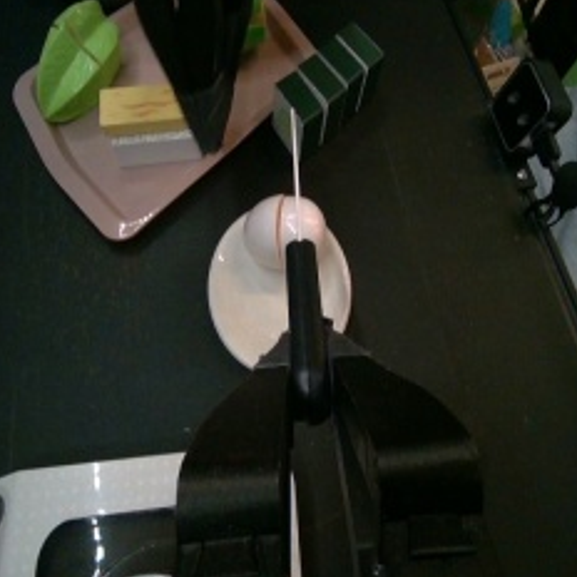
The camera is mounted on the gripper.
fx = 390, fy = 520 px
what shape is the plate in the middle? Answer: the plate is round, though it looks like an oval from this angle.
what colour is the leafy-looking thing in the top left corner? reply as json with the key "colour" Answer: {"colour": "green"}
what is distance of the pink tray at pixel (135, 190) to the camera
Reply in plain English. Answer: 282mm or so.
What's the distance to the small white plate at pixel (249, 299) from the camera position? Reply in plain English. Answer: 256mm.
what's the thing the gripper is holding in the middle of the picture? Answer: a knife with a black handle
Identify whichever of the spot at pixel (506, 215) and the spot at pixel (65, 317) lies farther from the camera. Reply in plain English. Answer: Probably the spot at pixel (506, 215).
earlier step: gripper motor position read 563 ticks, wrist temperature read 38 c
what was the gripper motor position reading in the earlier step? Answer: the gripper motor position read 563 ticks.
